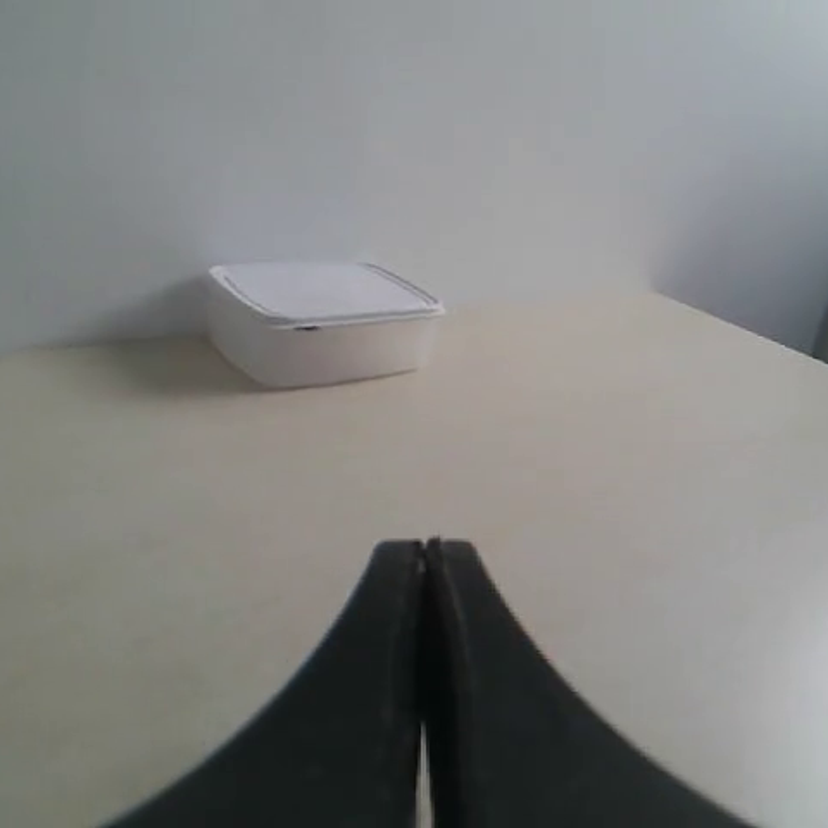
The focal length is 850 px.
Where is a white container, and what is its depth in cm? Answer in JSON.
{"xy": [297, 326], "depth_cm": 66.0}
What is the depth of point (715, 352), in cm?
94.1
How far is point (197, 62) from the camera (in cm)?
64.9
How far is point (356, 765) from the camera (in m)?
0.066
